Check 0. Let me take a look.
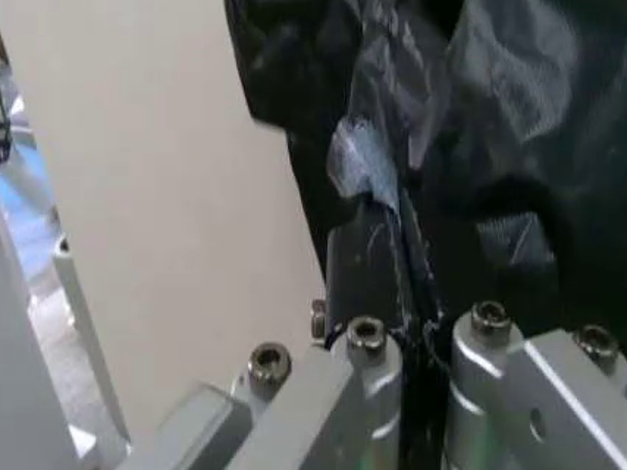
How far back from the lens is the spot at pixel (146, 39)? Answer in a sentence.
In camera coordinates, the spot at pixel (146, 39) has a depth of 0.381 m.
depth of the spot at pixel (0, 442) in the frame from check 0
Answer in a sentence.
The depth at the spot at pixel (0, 442) in the frame from check 0 is 1.053 m.
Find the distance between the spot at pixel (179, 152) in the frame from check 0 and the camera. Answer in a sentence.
From where the picture was taken, the spot at pixel (179, 152) in the frame from check 0 is about 0.401 m away.
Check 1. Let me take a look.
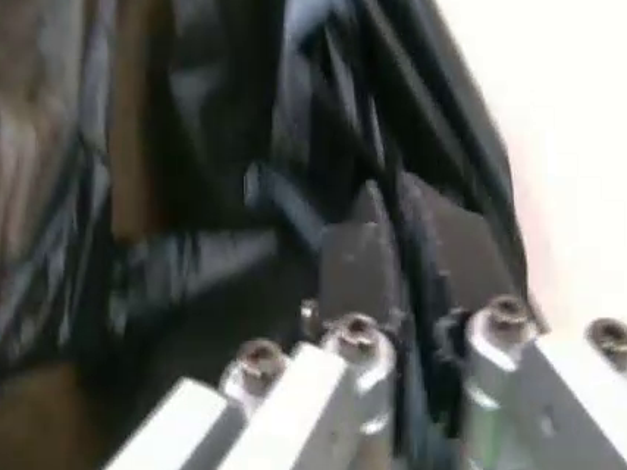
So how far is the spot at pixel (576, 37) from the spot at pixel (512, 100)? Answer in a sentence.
Going straight from the spot at pixel (576, 37) to the spot at pixel (512, 100) covers 0.049 m.
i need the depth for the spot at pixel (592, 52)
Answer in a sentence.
The depth at the spot at pixel (592, 52) is 0.301 m.
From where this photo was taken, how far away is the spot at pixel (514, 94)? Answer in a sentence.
The spot at pixel (514, 94) is at a depth of 0.323 m.
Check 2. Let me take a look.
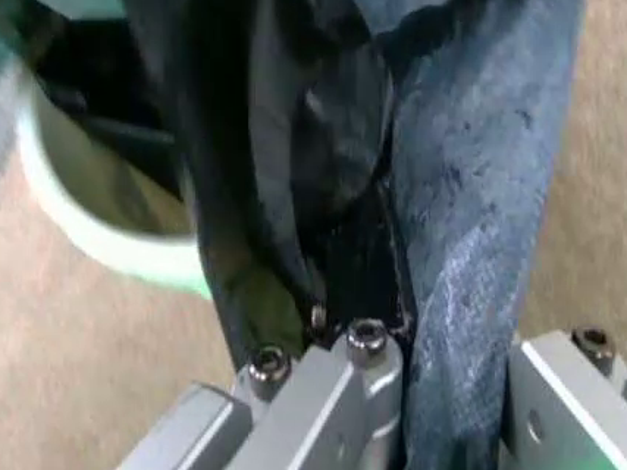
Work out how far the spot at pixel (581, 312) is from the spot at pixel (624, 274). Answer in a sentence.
From the spot at pixel (581, 312) to the spot at pixel (624, 274) it is 0.042 m.
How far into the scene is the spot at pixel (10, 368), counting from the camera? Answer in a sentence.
Measured from the camera, the spot at pixel (10, 368) is 0.538 m away.
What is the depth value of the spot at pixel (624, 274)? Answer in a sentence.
From where the picture was taken, the spot at pixel (624, 274) is about 0.360 m away.
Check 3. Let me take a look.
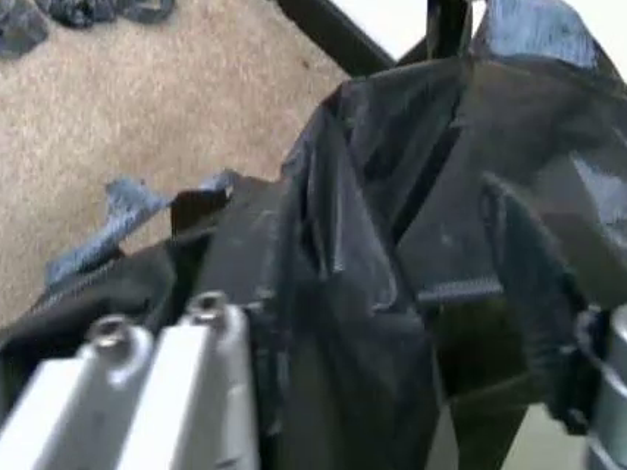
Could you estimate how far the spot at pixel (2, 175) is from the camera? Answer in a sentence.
The distance between the lens and the spot at pixel (2, 175) is 0.426 m.
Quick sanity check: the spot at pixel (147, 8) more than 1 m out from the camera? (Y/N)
N
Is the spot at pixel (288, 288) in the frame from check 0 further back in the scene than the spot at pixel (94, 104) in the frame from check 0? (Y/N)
N
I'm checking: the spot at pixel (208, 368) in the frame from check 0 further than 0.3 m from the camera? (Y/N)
Y
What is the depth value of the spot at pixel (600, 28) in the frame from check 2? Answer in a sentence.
The z-distance from the camera to the spot at pixel (600, 28) in the frame from check 2 is 0.431 m.
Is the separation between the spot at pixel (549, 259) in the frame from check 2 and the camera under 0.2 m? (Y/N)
N
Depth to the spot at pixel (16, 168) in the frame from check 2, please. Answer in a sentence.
Looking through the camera, the spot at pixel (16, 168) in the frame from check 2 is about 0.659 m away.
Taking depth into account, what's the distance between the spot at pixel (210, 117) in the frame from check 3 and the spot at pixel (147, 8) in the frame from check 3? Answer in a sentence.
In the real scene, the spot at pixel (210, 117) in the frame from check 3 and the spot at pixel (147, 8) in the frame from check 3 are separated by 0.132 m, point to point.
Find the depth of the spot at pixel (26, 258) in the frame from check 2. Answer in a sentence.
Measured from the camera, the spot at pixel (26, 258) in the frame from check 2 is 0.591 m away.
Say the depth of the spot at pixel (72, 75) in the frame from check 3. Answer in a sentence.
The camera sees the spot at pixel (72, 75) in the frame from check 3 at a depth of 0.482 m.
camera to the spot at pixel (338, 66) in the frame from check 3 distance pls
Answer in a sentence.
The z-distance from the camera to the spot at pixel (338, 66) in the frame from check 3 is 0.562 m.
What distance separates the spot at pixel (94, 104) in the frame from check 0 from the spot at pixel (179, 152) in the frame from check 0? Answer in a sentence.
Measured point to point, the spot at pixel (94, 104) in the frame from check 0 and the spot at pixel (179, 152) in the frame from check 0 are 0.109 m apart.
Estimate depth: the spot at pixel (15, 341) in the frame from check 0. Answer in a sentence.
From where the picture was taken, the spot at pixel (15, 341) in the frame from check 0 is about 1.085 m away.
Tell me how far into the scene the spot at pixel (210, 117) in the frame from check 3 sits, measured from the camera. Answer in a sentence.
The depth of the spot at pixel (210, 117) in the frame from check 3 is 0.500 m.
